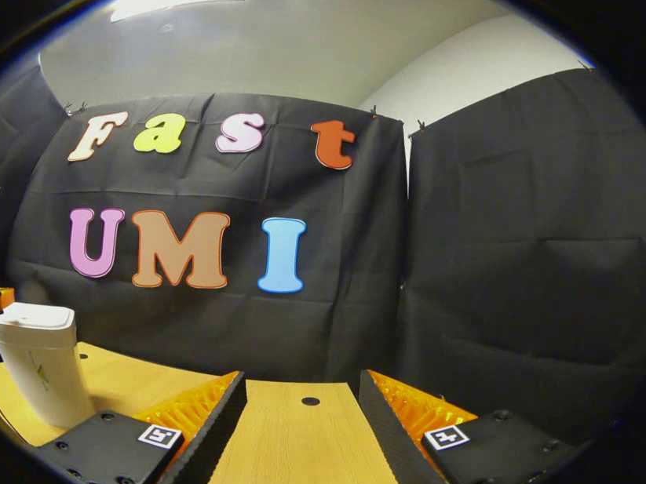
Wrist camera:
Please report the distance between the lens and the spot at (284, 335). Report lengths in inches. 32.3
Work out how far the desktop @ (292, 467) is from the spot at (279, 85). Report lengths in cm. 284.3
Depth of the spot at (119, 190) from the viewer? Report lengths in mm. 799
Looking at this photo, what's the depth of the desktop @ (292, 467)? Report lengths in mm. 290
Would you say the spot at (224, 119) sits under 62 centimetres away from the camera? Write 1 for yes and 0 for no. 0
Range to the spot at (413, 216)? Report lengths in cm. 105.9
